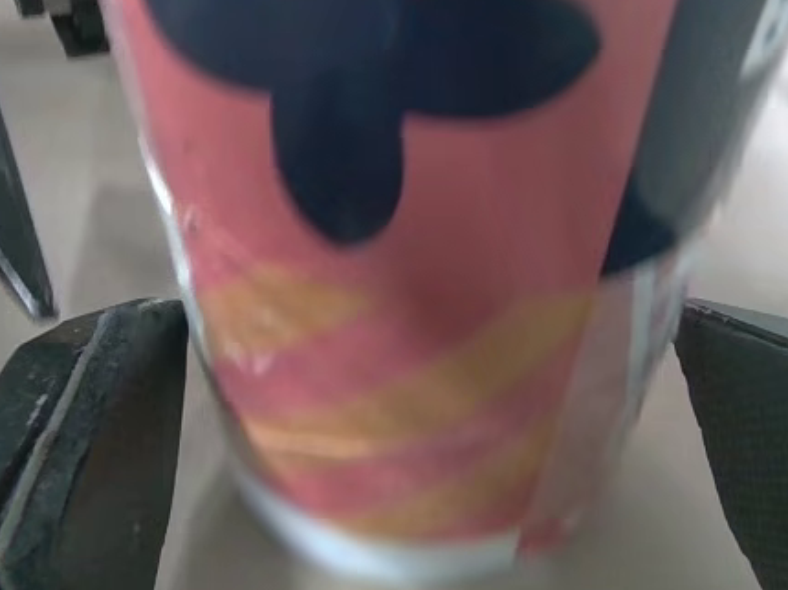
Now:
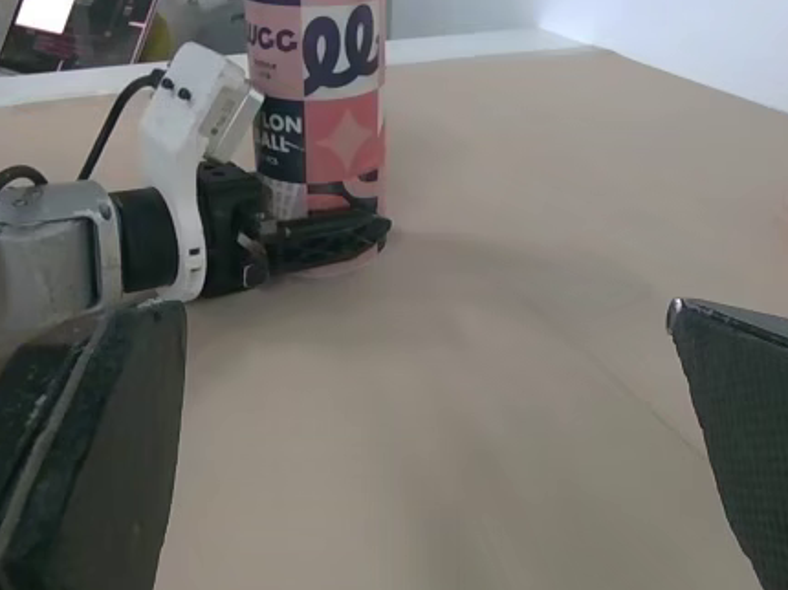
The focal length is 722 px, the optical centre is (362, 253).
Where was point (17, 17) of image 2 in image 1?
out of view
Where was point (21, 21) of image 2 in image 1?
out of view
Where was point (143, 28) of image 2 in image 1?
out of view
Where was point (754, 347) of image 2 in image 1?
on the gripper
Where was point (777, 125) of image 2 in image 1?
out of view
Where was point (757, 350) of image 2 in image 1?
on the gripper
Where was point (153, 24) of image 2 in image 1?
out of view
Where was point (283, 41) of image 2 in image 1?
out of view
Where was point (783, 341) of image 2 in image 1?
on the gripper
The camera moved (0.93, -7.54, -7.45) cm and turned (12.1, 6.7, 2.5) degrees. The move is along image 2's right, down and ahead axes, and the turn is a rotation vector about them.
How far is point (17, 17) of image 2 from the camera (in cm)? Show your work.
In image 1: out of view, so can't triangulate
Depth ~ 99.6 cm
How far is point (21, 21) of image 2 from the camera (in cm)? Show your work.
In image 1: out of view, so can't triangulate
Depth ~ 99.3 cm
